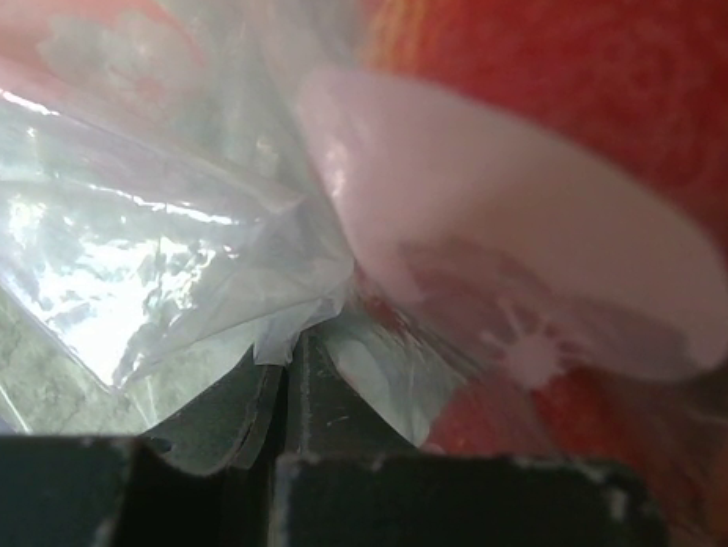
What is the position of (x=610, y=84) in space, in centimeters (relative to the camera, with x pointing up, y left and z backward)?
(2.3, -3.0, -7.6)

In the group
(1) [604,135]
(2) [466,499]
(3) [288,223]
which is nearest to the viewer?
(2) [466,499]

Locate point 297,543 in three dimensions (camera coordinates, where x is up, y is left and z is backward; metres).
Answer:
(-0.013, 0.003, -0.030)

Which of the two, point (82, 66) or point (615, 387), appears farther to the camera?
point (82, 66)

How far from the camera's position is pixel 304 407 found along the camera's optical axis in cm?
9.1

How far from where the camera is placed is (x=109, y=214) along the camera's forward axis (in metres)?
0.15

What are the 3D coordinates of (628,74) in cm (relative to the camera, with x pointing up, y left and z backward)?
(2.4, -3.2, -7.6)

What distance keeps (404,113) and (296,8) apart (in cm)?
4.1

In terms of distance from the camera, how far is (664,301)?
87mm

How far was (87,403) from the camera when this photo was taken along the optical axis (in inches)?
8.12

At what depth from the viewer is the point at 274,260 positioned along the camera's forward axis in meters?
0.14

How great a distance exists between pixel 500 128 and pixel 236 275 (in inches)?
3.16

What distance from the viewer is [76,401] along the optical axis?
0.686ft

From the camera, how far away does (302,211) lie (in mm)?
130

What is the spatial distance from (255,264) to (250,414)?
0.185 ft

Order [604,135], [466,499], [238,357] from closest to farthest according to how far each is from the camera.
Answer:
[466,499]
[604,135]
[238,357]

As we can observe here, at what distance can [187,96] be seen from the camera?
0.436ft

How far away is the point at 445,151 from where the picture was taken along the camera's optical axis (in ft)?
0.28

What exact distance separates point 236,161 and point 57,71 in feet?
0.17

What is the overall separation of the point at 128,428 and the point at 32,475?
0.19m

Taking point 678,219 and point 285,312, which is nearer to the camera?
point 678,219

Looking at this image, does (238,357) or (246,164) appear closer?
(246,164)
